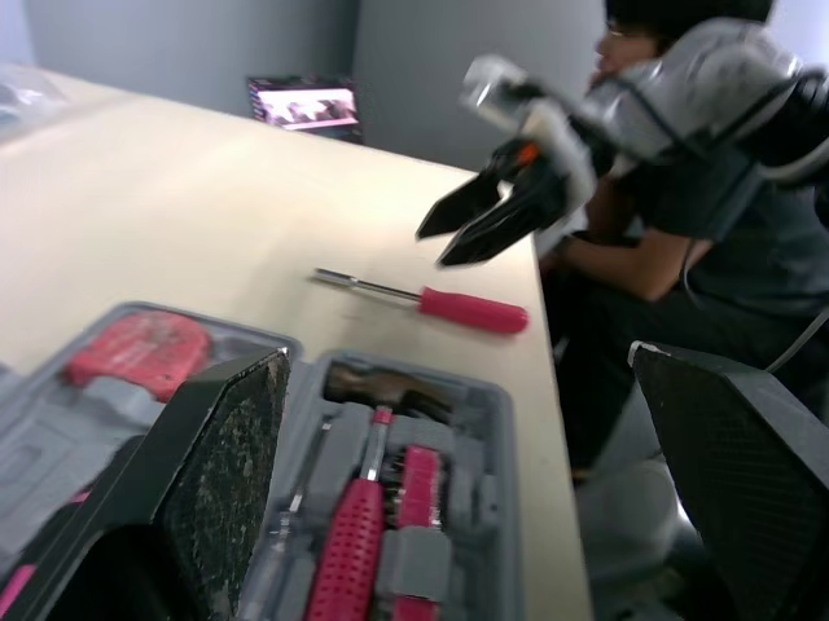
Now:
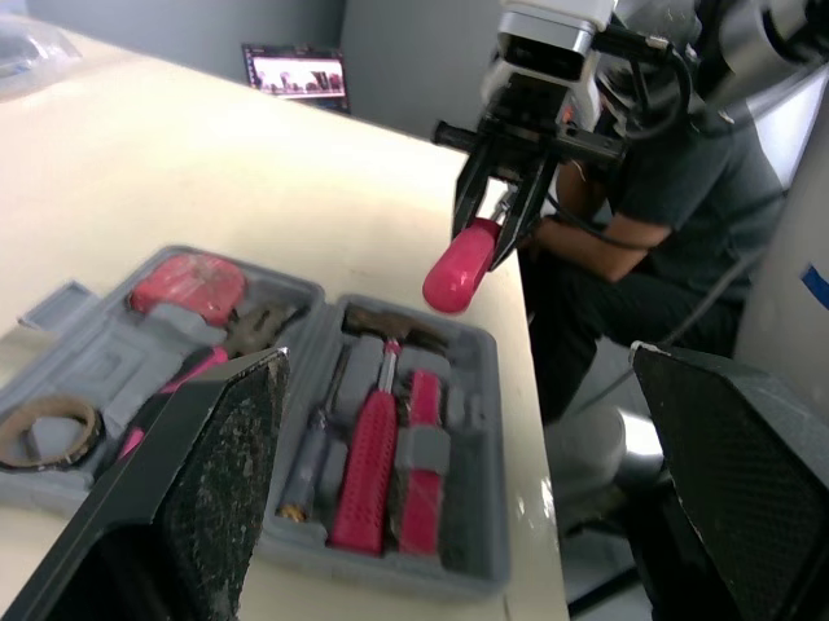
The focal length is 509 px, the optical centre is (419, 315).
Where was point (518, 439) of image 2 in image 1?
[543, 529]
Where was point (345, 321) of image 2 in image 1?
[326, 385]
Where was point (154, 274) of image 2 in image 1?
[98, 340]
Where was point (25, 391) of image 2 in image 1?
out of view
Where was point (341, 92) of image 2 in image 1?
[353, 119]
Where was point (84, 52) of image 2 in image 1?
[75, 96]
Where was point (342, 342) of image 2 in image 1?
[320, 413]
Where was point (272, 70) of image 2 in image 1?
[279, 102]
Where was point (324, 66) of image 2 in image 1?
[334, 94]
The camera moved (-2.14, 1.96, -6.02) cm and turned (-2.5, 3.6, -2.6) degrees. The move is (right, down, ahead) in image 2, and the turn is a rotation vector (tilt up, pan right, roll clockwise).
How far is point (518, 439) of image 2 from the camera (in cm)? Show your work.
Match in image 1: (543, 529)
Lens distortion: small
With the camera's turn undone = (543, 529) rotated by (2.5, -3.6, 2.6) degrees = (499, 505)
Shift in y = 505 - 439 = 66 px
Pixels from centre = 505 - 315 = 190 px
Depth = (focal length * move down - pixels from centre * move ahead) / shift = (509 * 1.96 - 190 * (-6.02)) / 66 = (997.64 - (-1143.8)) / 66 = 2141.44 / 66 = 32.4 cm
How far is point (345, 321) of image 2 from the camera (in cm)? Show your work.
Match in image 1: (326, 385)
Lens distortion: small
With the camera's turn undone = (326, 385) rotated by (2.5, -3.6, 2.6) degrees = (290, 358)
Shift in x = 290 - 345 = -55 px
Pixels from centre = 290 - 419 = -129 px
Depth = (focal length * move right - pixels from centre * move ahead) / shift = (509 * (-2.14) - (-129) * (-6.02)) / (-55) = (-1089.26 - 776.58) / (-55) = -1865.84 / (-55) = 33.9 cm
